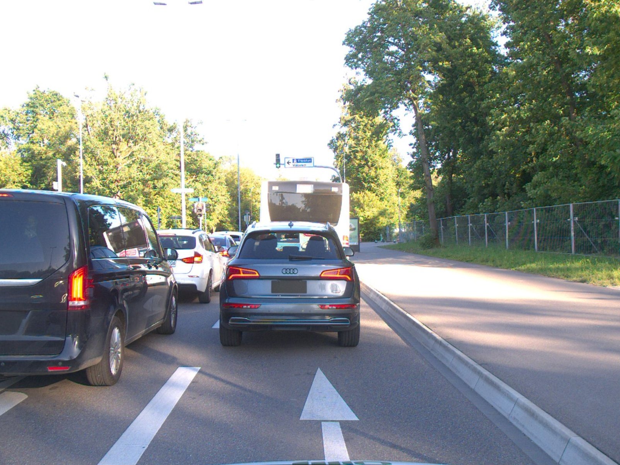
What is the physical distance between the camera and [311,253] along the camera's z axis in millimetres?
7788

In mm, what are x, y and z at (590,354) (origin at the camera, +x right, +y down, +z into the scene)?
(3038, 1258, 6787)

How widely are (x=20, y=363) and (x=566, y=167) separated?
28495 millimetres

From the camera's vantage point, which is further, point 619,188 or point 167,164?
point 167,164

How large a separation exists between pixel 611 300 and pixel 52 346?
9674 millimetres

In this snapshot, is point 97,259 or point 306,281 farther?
point 306,281

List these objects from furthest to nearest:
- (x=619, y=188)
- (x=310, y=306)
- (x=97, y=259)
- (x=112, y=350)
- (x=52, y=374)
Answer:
1. (x=619, y=188)
2. (x=310, y=306)
3. (x=112, y=350)
4. (x=97, y=259)
5. (x=52, y=374)

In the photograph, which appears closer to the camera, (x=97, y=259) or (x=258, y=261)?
(x=97, y=259)

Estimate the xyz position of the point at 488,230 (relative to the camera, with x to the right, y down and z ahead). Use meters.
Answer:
(9.58, -0.10, 33.63)

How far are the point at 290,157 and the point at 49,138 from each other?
176 ft

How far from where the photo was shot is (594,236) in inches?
953

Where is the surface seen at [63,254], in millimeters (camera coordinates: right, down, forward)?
(-2127, 179, 5404)

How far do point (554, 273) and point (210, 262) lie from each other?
382 inches

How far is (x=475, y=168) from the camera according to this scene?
117 feet

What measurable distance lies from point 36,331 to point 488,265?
18937mm

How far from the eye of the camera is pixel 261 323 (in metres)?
7.63

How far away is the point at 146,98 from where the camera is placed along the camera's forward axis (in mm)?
63793

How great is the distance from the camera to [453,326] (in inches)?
355

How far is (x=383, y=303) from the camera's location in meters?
13.3

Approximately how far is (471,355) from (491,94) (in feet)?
111

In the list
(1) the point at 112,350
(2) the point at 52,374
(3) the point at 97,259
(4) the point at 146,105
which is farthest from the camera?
(4) the point at 146,105

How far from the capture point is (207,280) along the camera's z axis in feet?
43.0

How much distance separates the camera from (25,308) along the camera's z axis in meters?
5.27
